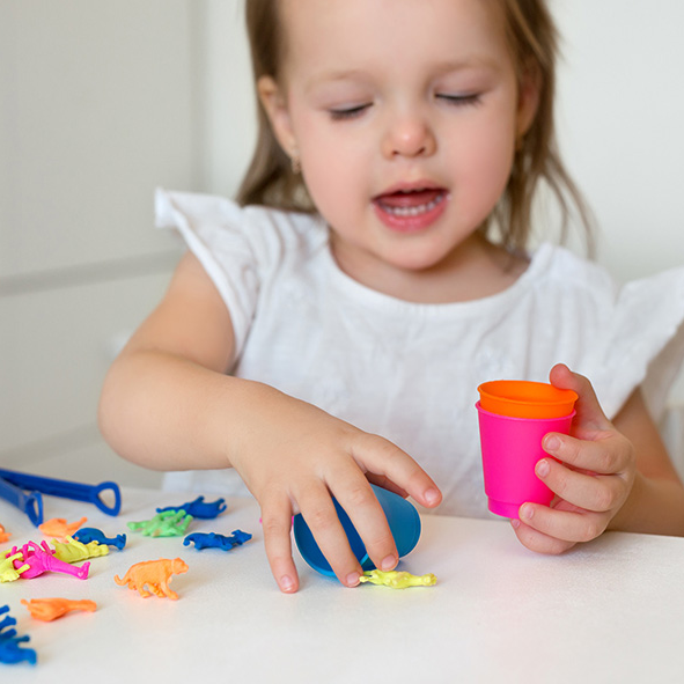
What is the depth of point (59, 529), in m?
0.683
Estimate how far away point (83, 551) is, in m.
0.620
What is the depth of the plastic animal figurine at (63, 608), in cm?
52.8
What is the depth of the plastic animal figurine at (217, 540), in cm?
64.0
